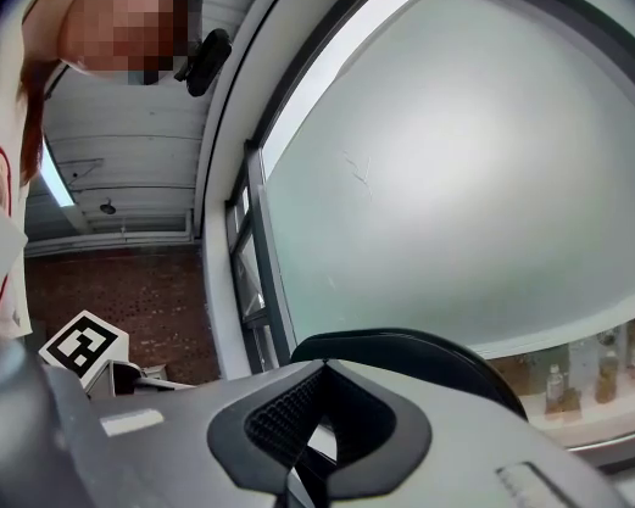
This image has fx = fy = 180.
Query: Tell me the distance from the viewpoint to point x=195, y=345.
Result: 217.5 cm
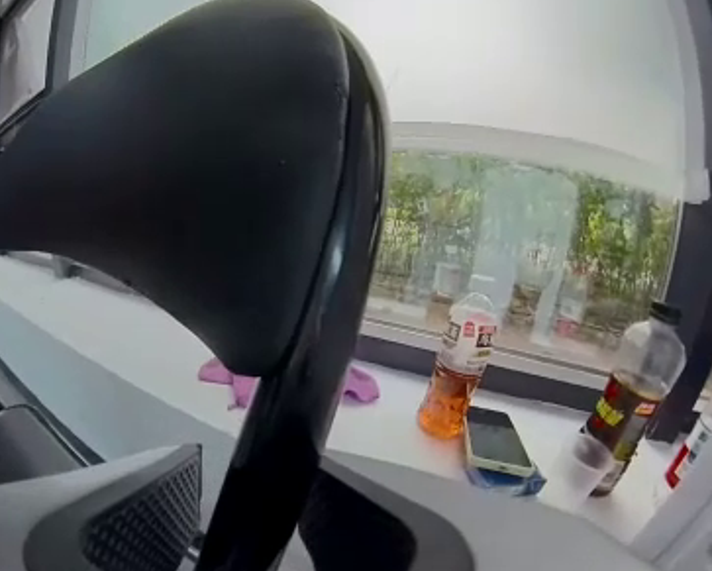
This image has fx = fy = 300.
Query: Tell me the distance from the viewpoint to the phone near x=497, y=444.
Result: 35.8 cm
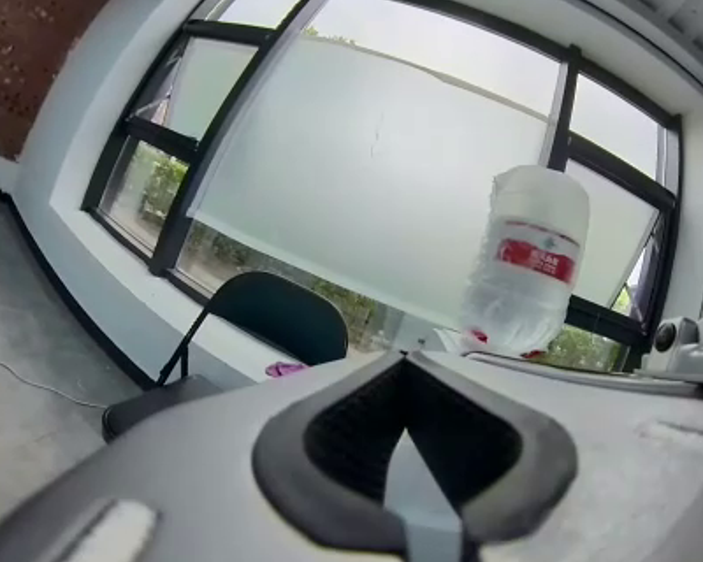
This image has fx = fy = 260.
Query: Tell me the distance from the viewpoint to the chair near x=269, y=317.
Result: 80.5 cm
